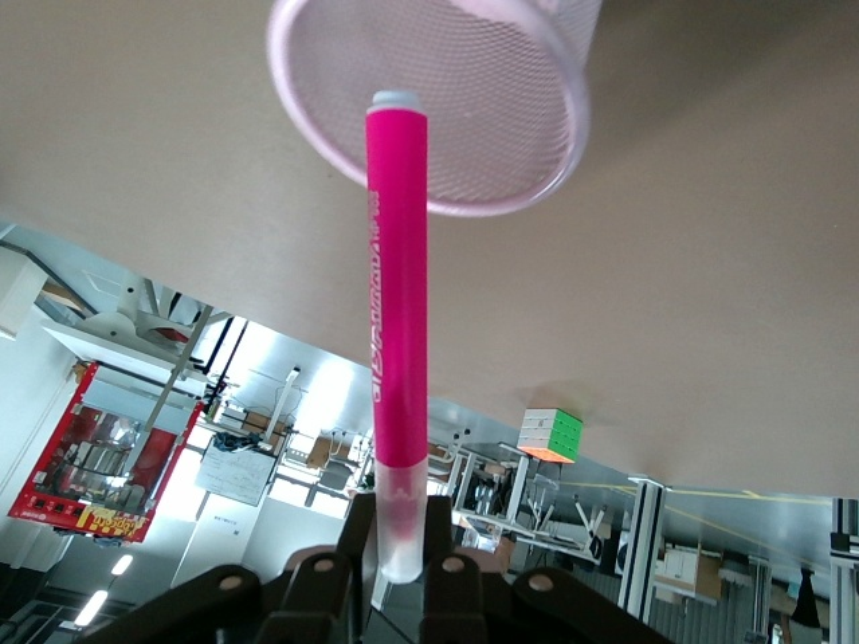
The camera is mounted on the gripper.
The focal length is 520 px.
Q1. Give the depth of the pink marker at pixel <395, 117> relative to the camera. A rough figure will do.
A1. Roughly 0.11 meters.

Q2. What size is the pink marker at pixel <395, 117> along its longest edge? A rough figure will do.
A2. It comes to about 0.13 meters.

